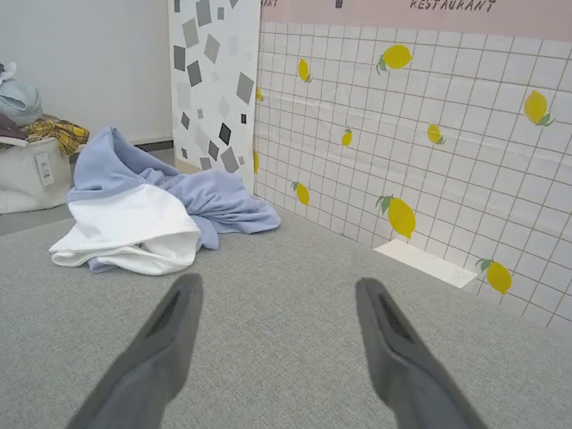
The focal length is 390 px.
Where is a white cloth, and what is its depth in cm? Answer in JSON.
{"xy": [136, 231], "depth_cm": 38.0}
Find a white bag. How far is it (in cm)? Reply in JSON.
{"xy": [17, 176], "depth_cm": 129.7}
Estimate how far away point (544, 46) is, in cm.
66.4
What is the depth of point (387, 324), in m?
0.089
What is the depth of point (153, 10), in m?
1.742
